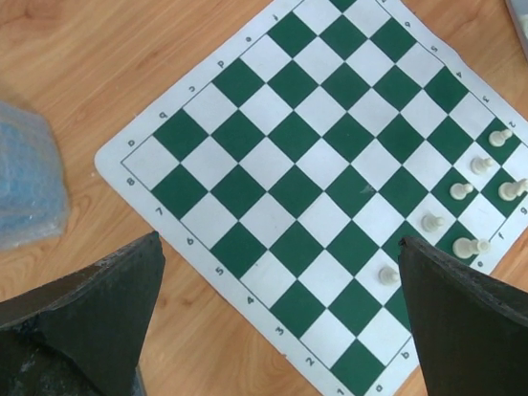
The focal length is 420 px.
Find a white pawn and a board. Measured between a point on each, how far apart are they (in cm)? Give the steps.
White pawn: pixel (467, 248), depth ≈ 38.7 cm
Board: pixel (287, 163), depth ≈ 38.5 cm
Gap across the image ≈ 18.7 cm
Depth gap = 38.7 - 38.5 = 0.2 cm
Distance = sqrt(gap across the image^2 + depth gap^2) = sqrt(18.7^2 + 0.2^2) = 18.7 cm
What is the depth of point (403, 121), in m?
0.407
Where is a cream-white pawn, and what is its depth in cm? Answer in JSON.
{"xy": [512, 188], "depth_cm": 39.6}
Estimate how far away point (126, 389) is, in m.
0.116
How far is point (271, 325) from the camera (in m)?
0.359
